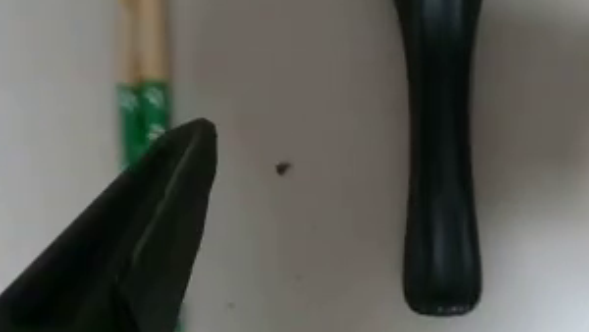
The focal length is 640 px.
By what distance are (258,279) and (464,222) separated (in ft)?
0.224

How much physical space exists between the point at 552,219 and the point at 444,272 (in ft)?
0.132

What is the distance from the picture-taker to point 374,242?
0.639 ft

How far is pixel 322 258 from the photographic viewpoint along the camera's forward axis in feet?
0.655

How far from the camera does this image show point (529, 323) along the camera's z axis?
0.628ft

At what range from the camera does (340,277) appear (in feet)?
0.656

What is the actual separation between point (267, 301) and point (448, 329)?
0.187 feet

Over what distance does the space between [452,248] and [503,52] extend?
0.190ft

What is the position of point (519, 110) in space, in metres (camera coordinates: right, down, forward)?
(0.065, -0.016, 0.178)

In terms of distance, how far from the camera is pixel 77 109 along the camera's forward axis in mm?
202

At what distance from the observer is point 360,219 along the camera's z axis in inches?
7.63

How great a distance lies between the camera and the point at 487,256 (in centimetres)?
18.9

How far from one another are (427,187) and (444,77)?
0.099 ft

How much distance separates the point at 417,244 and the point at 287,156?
1.85 inches

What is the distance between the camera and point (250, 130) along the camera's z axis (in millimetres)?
194

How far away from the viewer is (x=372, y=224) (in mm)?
194

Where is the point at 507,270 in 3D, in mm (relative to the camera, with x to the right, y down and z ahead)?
(66, 32, 189)

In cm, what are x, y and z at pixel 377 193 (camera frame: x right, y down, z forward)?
(2.5, 0.8, 19.1)
